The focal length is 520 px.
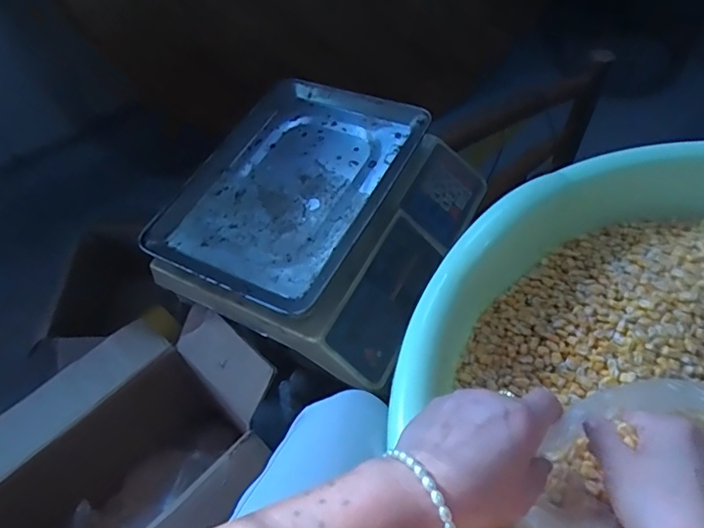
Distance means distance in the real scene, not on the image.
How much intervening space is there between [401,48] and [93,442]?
992 mm

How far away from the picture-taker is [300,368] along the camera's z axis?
963 millimetres

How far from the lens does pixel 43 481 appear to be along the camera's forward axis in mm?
659

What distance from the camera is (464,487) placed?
0.932 feet

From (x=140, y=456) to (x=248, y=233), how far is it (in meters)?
0.41

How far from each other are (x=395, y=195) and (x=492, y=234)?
19.9 centimetres

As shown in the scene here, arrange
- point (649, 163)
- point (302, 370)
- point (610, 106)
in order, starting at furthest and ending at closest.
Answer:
1. point (610, 106)
2. point (302, 370)
3. point (649, 163)

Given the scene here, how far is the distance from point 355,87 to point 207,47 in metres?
0.50

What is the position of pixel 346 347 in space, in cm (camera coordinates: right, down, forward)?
(-0.6, 9.0, 56.5)

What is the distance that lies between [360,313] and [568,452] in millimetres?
256

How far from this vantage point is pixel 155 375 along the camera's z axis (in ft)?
2.30

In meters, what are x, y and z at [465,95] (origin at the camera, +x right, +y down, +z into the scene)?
(0.293, -0.437, 1.351)

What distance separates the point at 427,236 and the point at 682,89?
3.622ft

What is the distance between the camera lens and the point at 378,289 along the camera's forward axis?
592 mm

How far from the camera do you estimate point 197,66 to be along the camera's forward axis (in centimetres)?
148.3

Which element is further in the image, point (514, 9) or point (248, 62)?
point (248, 62)

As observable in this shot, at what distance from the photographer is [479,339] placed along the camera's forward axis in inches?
17.98

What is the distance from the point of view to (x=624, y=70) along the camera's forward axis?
136.8cm

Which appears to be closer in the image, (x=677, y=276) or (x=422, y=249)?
(x=677, y=276)

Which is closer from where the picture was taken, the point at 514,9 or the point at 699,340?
the point at 699,340

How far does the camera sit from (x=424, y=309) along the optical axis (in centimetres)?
42.2

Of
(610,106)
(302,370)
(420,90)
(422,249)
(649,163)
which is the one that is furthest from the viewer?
(610,106)

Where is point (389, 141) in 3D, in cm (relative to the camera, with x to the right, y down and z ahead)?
(4.7, -15.4, 65.1)
